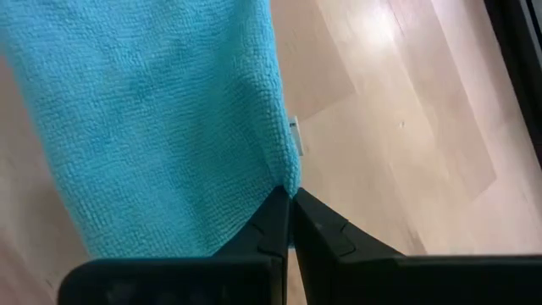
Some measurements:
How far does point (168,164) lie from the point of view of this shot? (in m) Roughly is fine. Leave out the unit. 0.12
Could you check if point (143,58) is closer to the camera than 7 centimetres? no
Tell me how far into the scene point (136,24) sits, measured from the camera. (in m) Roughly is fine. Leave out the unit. 0.12
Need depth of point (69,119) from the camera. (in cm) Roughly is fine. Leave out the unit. 10
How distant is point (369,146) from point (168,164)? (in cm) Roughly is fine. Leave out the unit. 11
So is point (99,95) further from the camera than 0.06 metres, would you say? yes
